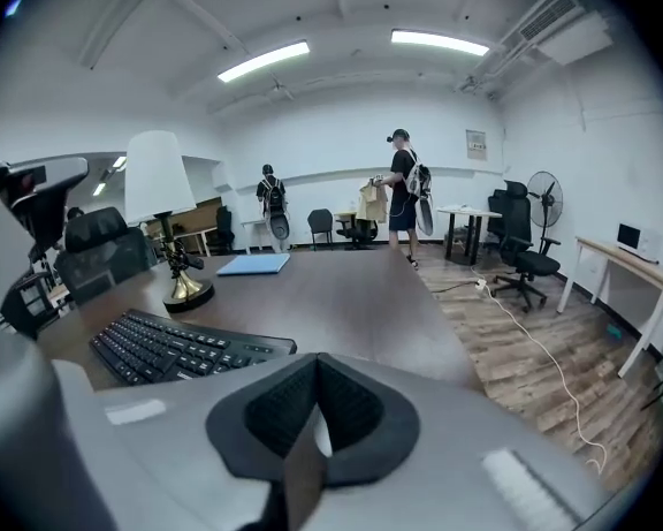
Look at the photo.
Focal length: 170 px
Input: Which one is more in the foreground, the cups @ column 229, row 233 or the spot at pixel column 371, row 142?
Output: No cups visible
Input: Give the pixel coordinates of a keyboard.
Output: column 175, row 347
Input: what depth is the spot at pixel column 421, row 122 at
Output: 252cm
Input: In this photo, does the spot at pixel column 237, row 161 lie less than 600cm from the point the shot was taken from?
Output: Yes
